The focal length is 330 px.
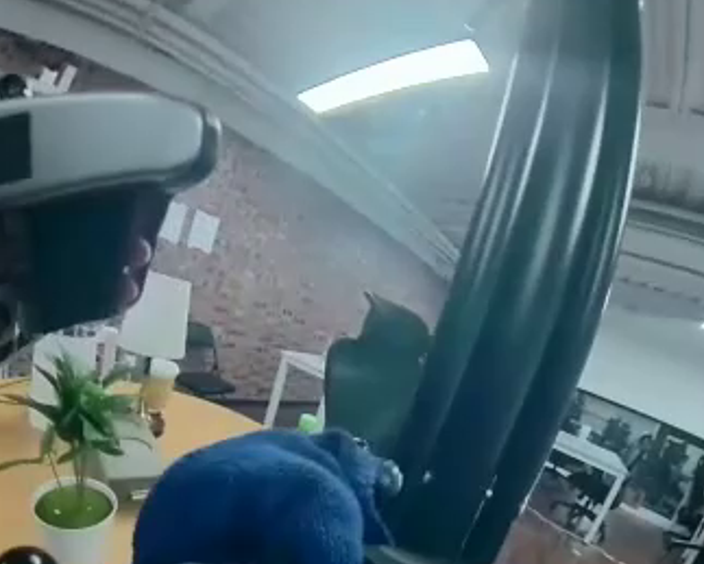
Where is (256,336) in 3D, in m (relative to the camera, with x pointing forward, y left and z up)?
(3.125, 0.942, -0.507)

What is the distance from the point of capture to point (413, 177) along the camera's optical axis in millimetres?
3777

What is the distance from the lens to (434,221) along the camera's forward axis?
423.0 centimetres

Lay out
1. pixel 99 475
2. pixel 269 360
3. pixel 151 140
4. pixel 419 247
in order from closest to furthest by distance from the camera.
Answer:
pixel 151 140 → pixel 99 475 → pixel 269 360 → pixel 419 247

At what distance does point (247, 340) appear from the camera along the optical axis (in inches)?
120.62

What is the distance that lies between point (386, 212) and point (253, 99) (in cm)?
202.7

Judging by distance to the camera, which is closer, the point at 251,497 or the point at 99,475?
the point at 251,497

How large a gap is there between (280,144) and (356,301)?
78.52 inches

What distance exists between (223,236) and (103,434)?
267.1cm

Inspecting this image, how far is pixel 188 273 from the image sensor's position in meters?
2.560

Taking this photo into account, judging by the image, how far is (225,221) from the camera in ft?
8.991

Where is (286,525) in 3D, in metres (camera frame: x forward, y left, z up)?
(0.069, 0.017, -0.063)

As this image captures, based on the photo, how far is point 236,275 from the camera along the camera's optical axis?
2888mm

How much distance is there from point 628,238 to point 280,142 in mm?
3128

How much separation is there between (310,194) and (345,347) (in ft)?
9.031

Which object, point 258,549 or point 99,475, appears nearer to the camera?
point 258,549

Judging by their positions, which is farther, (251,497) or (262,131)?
(262,131)

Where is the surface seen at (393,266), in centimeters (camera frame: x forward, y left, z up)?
(449.8, -55.2, 21.2)

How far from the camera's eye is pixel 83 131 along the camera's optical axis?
0.078 meters

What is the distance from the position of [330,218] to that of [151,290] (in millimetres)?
2968

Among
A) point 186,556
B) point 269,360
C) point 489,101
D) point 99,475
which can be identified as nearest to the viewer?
point 186,556

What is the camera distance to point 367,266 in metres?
4.131

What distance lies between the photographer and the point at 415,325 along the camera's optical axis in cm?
105.9
